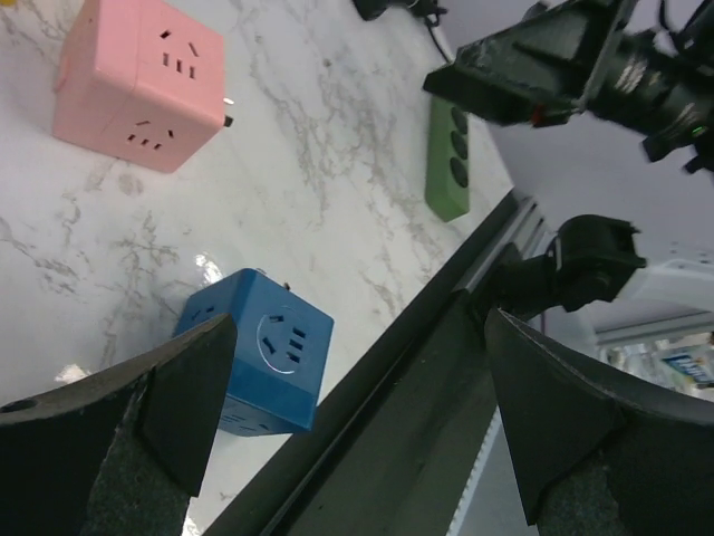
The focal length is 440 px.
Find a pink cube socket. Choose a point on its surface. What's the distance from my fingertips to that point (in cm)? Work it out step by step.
Where the fingertips would meet: at (358, 324), depth ~ 14.9 cm
Pink cube socket: at (140, 84), depth ~ 18.5 cm
Ahead = object depth - fingertip depth = 18.5 - 14.9 = 3.6 cm
Right of the fingertips ~ -9.4 cm
Down from the fingertips ~ -9.8 cm
Total distance = sqrt(ahead**2 + right**2 + down**2) = sqrt(3.6**2 + (-9.4)**2 + (-9.8)**2) = 14.0 cm
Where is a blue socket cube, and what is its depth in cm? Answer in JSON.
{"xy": [283, 334], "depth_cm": 20.2}
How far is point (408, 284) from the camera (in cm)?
40.3
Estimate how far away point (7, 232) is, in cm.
18.4
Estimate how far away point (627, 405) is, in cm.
7.3
